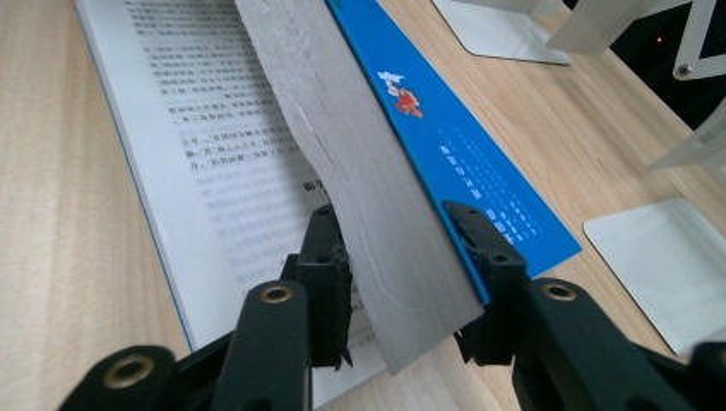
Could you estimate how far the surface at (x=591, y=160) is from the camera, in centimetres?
~28.0 centimetres

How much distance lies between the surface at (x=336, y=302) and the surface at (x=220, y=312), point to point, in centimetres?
~7.0 centimetres

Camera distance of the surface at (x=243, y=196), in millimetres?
~164 millimetres

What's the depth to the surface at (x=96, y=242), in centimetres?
~13.7 centimetres

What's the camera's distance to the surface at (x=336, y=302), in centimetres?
~7.3 centimetres

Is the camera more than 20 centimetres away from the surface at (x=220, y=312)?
no

